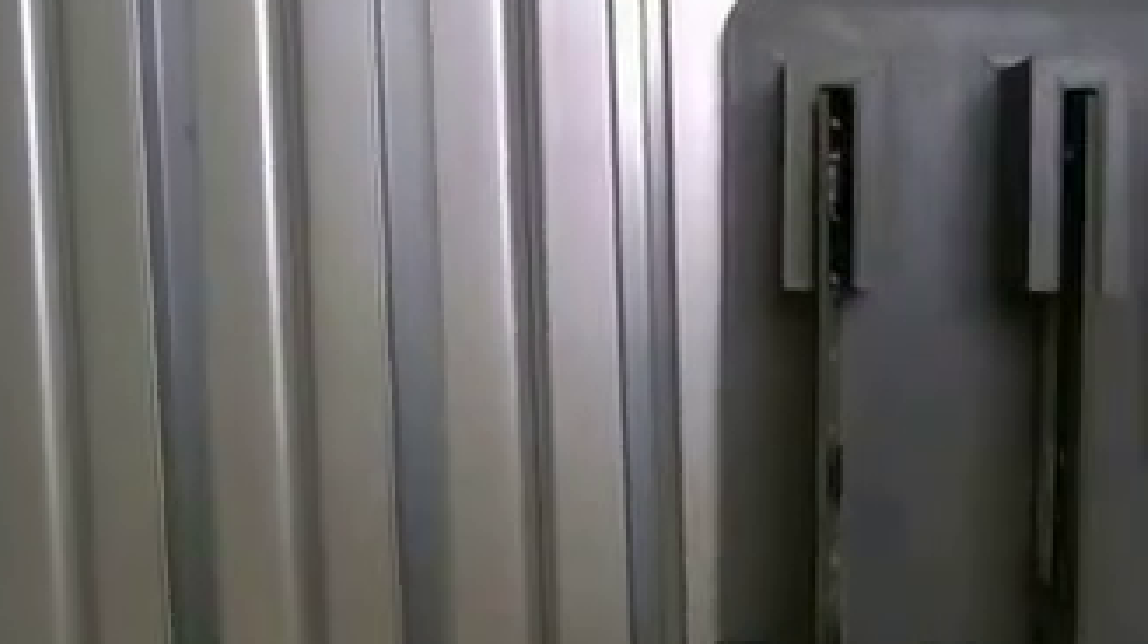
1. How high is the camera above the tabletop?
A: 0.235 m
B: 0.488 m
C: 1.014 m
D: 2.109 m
A: 0.235 m
